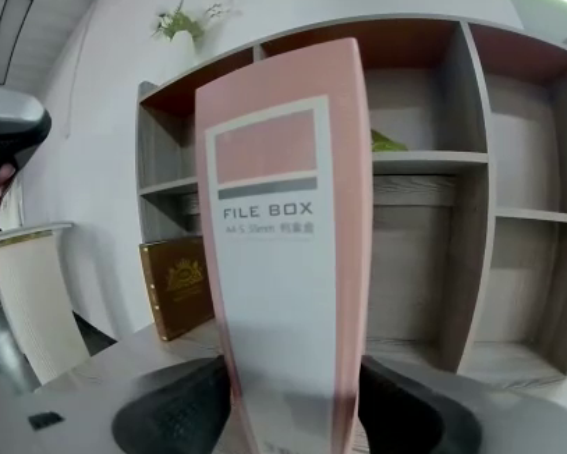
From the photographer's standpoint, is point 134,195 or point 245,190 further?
point 134,195

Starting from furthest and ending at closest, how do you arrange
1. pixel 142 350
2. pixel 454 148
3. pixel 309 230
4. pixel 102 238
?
pixel 102 238
pixel 142 350
pixel 454 148
pixel 309 230

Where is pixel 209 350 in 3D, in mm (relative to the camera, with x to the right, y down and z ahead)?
(-157, 250, 377)

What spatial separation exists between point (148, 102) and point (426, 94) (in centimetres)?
56.8

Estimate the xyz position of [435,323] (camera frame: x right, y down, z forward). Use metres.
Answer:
(0.307, 0.187, 0.333)

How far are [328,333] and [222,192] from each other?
0.061 meters

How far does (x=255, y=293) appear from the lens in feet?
0.238

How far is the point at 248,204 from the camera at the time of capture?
7.1cm

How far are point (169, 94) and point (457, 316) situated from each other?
68.5 centimetres

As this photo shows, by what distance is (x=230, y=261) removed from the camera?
76mm

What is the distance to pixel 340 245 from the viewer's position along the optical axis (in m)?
0.059

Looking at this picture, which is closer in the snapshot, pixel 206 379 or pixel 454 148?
pixel 206 379

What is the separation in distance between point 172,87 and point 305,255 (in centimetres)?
49.1

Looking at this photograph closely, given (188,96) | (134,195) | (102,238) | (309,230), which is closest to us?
(309,230)

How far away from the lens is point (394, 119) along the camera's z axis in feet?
1.118

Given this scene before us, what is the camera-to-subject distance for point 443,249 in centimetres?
32.3

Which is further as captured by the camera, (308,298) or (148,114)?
(148,114)

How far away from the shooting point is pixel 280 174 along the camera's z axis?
6.5 centimetres

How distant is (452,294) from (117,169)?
1052mm

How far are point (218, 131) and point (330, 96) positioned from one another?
0.135 feet

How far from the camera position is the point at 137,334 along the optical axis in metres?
0.425

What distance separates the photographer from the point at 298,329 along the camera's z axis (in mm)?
66

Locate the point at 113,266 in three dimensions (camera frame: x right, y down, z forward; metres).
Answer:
(-0.748, 0.150, 0.779)
